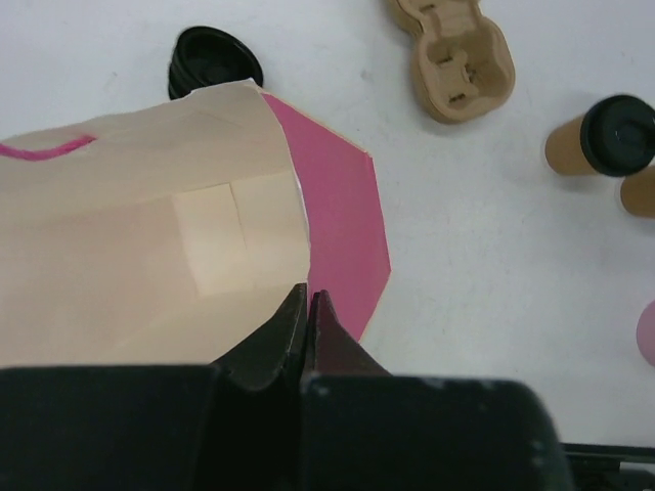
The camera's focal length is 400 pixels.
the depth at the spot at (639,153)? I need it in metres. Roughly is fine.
approximately 0.42 metres
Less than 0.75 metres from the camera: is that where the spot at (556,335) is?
yes
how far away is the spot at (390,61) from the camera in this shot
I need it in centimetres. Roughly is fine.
approximately 49 centimetres
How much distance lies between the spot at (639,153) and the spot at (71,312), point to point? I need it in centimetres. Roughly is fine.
approximately 58 centimetres
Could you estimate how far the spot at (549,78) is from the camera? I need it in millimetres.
approximately 520 millimetres
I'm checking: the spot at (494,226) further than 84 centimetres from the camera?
no
